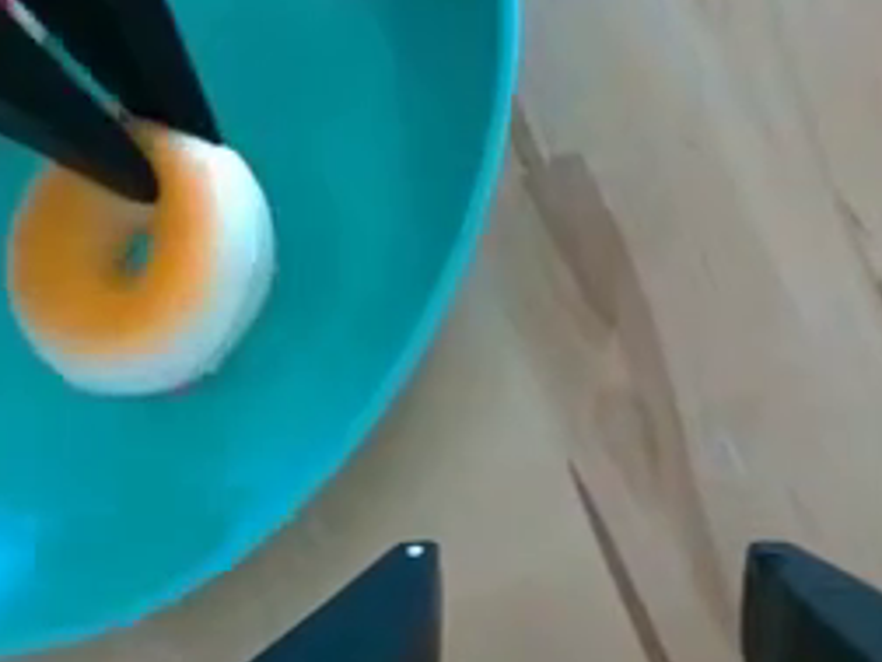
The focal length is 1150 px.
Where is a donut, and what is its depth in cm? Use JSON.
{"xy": [134, 274], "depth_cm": 18.0}
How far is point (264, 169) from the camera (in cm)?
20.9
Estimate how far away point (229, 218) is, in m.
0.178
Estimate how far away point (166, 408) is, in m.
0.206
